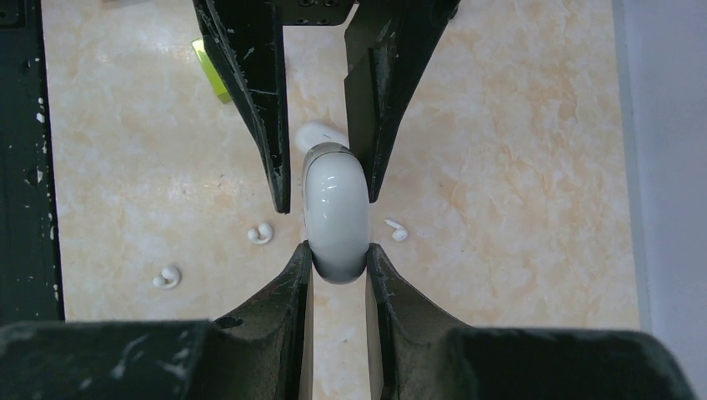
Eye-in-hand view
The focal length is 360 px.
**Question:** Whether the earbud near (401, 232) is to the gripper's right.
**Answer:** Yes.

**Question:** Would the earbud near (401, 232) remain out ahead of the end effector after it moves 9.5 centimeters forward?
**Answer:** Yes.

